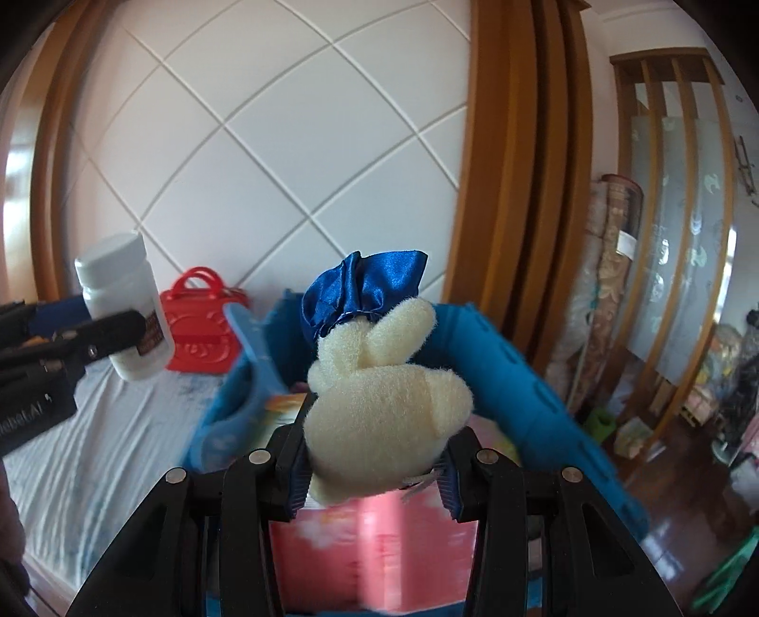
**Question:** Viewed in portrait after a clockwise quarter-turn, does the red case seen at (207, 343) lie toward the top or bottom?
a: bottom b: top
**Answer:** b

**Question:** Suppose a sheet of paper hides the photo's right half. Would most of the red case seen at (207, 343) be hidden?
a: no b: yes
**Answer:** a

